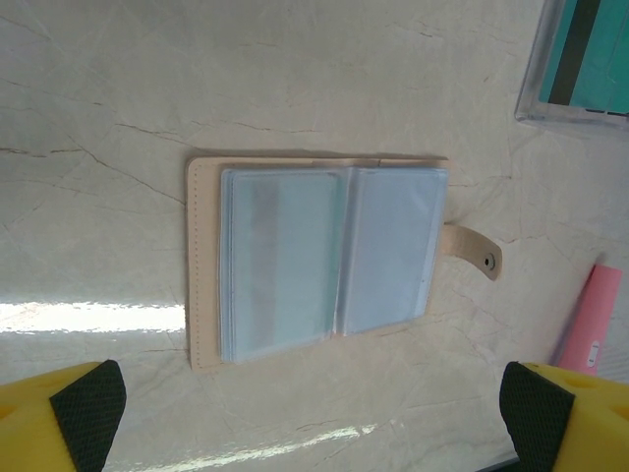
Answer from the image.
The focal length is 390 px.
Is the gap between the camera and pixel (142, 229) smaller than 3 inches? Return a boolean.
False

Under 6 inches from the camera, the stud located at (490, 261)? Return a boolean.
False

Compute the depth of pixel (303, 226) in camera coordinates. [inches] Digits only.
7.4

